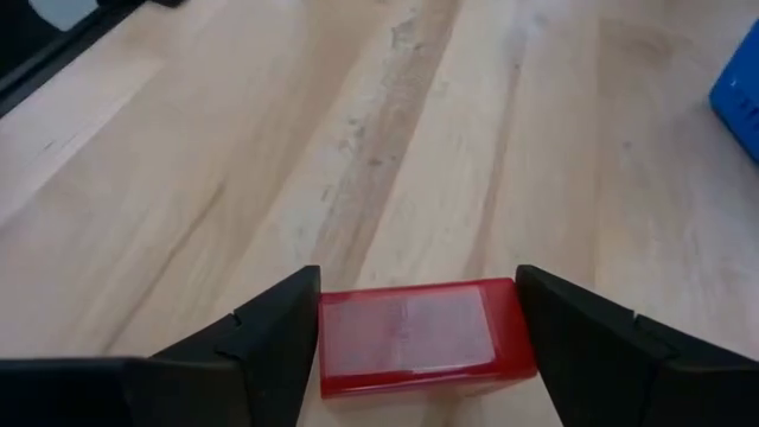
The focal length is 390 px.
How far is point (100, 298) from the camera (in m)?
0.114
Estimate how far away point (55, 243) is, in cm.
12.0
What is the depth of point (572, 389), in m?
0.079
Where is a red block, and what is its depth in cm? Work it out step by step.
Pixel: (421, 338)
Opposite edges: (319, 347), (527, 330)
Size in pixels = √((527 − 319)² + (347 − 330)²) = 209 px
Real size ≈ 5.1 cm
Distance from the camera = focal length × real size ÷ size in pixels = 390 × 5.1 ÷ 209 = 9.5 cm
